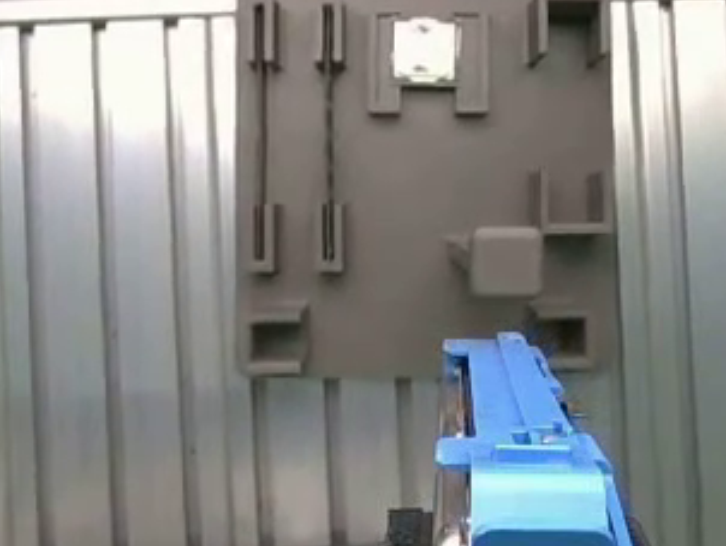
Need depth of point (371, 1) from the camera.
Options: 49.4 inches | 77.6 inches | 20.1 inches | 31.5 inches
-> 20.1 inches
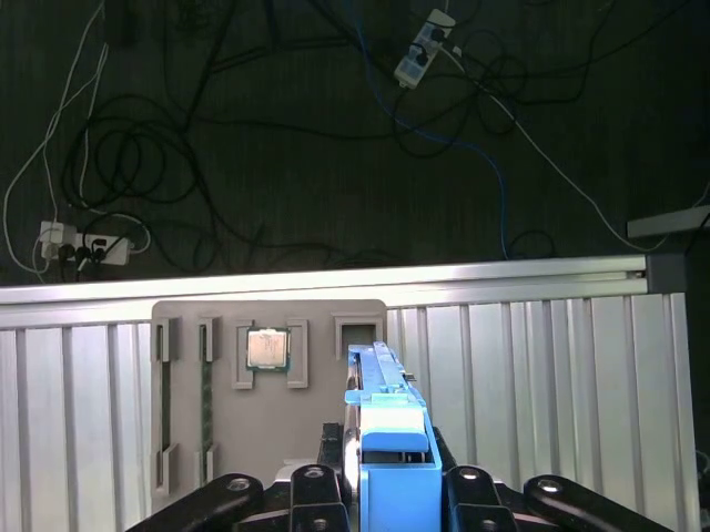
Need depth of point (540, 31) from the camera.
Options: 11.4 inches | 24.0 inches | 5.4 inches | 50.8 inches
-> 50.8 inches
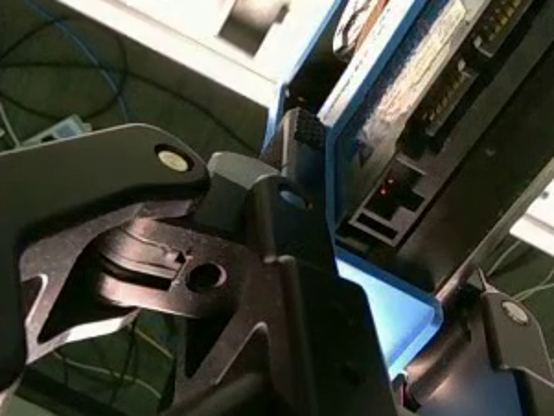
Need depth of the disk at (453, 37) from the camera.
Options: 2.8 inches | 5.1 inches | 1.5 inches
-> 5.1 inches
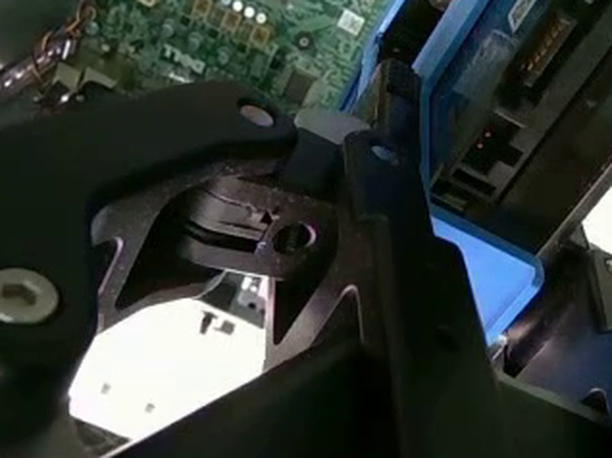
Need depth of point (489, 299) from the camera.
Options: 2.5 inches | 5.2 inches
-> 5.2 inches
